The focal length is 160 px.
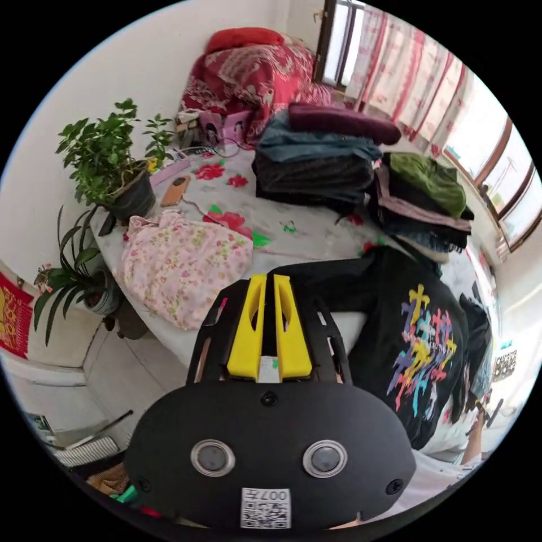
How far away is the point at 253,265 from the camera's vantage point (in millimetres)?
423

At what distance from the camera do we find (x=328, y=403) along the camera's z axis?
0.044 m

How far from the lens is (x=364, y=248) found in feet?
1.509

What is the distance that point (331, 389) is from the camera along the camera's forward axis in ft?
0.157

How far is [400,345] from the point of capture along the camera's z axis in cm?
32.4

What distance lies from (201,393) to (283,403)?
0.030 metres

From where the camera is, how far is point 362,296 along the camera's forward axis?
1.269ft

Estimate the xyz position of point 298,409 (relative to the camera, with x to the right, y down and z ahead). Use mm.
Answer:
(9, 46, 43)

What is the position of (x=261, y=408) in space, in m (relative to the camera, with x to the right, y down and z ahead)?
(-0.004, 0.046, 0.043)

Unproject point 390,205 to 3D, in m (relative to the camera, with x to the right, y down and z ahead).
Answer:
(0.390, -0.234, 0.410)

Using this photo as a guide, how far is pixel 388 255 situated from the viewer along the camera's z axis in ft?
1.488

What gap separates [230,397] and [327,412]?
0.035 metres

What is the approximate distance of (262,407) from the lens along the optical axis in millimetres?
43

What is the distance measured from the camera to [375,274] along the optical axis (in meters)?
0.418

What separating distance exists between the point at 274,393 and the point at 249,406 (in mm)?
10
